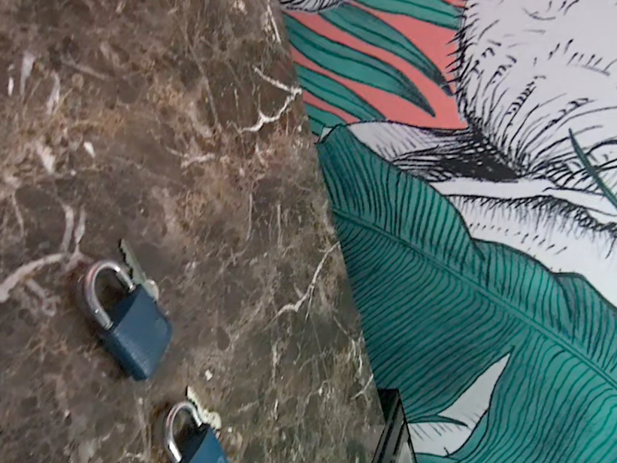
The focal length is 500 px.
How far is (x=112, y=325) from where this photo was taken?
0.257 meters

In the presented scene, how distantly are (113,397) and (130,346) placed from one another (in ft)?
0.090

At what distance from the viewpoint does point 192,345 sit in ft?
1.083

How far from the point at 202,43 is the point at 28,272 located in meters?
0.250

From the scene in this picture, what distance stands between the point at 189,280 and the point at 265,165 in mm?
170

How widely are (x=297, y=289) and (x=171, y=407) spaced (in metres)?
0.220

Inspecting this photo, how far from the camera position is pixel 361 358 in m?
0.621

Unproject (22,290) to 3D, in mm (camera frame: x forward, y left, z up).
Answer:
(225, 132, -25)

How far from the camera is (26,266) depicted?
0.752 feet

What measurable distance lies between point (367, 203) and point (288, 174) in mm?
189

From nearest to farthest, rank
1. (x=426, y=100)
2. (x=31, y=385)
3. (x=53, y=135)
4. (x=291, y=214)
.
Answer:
(x=31, y=385) → (x=53, y=135) → (x=291, y=214) → (x=426, y=100)

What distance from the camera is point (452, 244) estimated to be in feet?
2.164

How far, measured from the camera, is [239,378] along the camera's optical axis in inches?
14.71

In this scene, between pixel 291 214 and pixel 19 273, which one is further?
pixel 291 214

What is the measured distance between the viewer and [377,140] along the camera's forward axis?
0.664m

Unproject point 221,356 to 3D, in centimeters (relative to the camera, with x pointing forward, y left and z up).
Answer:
(35.7, 6.4, -8.4)

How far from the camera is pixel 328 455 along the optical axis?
1.600ft

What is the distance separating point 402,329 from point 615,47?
39.3 centimetres

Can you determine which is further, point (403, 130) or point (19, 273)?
point (403, 130)

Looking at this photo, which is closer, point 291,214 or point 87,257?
point 87,257

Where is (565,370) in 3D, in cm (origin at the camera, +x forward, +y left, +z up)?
(64.7, -32.0, -16.3)

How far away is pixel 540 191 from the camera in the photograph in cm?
61.2

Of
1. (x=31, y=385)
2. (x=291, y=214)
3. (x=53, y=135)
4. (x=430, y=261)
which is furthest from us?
(x=430, y=261)
